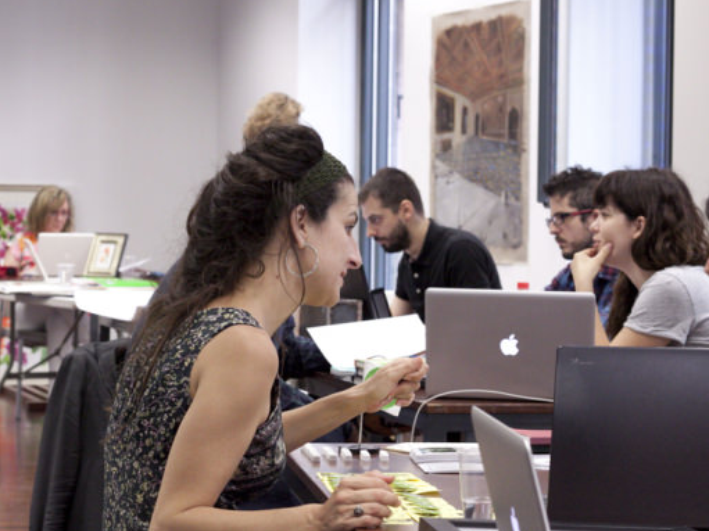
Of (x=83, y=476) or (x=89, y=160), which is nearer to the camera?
(x=83, y=476)

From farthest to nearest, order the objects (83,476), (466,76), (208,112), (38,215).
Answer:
(208,112) → (38,215) → (466,76) → (83,476)

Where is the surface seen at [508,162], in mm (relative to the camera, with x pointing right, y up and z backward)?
(782, 522, -5856)

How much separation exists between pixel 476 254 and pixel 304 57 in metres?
3.42

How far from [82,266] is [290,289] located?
581 centimetres

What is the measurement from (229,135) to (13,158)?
1.73m

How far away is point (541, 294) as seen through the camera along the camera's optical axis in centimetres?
295

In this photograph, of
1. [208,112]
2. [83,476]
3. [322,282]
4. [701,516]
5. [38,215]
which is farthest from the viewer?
[208,112]

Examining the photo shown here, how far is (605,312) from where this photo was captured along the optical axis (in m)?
4.37

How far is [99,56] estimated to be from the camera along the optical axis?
30.8 feet

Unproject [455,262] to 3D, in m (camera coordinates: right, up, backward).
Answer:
(0.43, 0.01, -4.93)

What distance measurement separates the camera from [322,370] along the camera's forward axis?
3.50 m

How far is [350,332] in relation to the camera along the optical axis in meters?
3.09

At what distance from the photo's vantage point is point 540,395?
9.90ft

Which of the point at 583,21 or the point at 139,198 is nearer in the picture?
the point at 583,21

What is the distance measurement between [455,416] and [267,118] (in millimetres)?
1771

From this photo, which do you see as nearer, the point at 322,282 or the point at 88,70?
the point at 322,282

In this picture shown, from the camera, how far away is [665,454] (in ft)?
4.90

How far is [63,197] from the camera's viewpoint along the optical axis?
26.6 ft

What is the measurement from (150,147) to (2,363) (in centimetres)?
213

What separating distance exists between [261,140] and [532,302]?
130cm

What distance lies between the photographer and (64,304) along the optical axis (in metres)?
6.30

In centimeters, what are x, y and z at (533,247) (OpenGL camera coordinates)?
(89, 9, -569)
